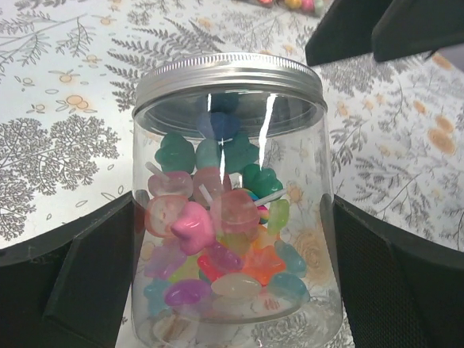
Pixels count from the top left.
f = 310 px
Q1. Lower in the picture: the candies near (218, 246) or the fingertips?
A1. the candies near (218, 246)

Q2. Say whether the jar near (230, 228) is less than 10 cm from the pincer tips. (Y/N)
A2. Y

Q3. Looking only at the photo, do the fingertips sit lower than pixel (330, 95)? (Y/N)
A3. Y

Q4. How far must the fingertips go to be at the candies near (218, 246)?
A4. 51 mm

